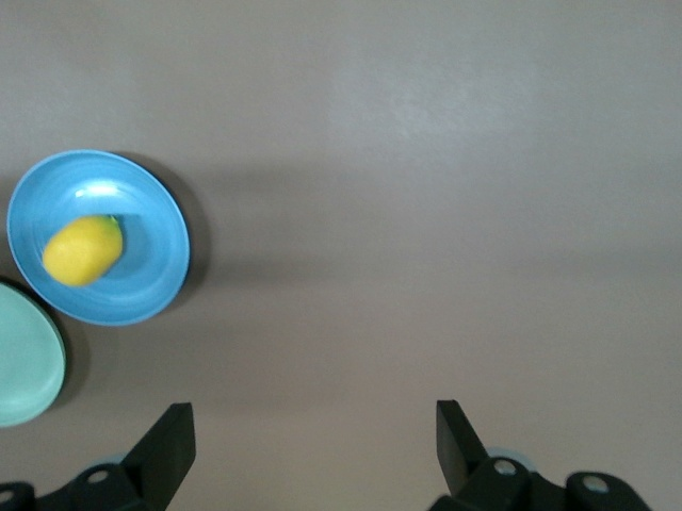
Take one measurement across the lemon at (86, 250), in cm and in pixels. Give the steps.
Real size ≈ 6.1 cm
Edges: (66, 226), (105, 273)
Size in the image = √((105 − 66)² + (273 − 226)²) = 61 px
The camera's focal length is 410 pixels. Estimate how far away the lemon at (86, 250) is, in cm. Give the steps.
Distance from the camera = focal length × real size / size in the image = 410 × 6.1 / 61 = 41.0 cm
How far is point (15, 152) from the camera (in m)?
0.456
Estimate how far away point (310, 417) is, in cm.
54.2
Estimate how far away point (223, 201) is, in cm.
46.8
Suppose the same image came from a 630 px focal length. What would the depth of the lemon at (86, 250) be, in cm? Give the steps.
Distance from the camera = focal length × real size / size in the image = 630 × 6.1 / 61 = 63.0 cm
